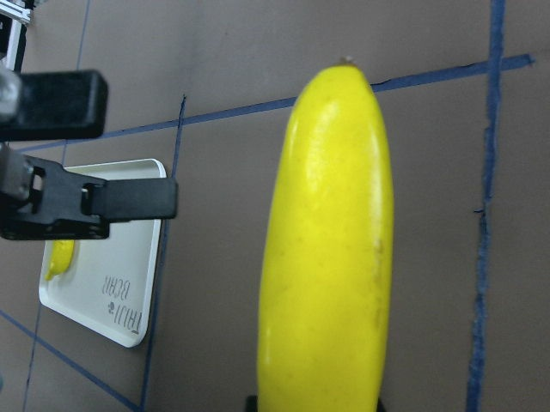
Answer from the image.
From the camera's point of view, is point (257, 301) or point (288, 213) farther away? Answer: Of the pair point (288, 213) and point (257, 301), the one farther out is point (257, 301).
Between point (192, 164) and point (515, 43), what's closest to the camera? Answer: In the depth comparison of point (192, 164) and point (515, 43), the closer one is point (515, 43).
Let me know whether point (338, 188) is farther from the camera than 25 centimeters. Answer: No.
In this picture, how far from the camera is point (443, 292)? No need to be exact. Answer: Point (443, 292) sits 30 centimeters from the camera.
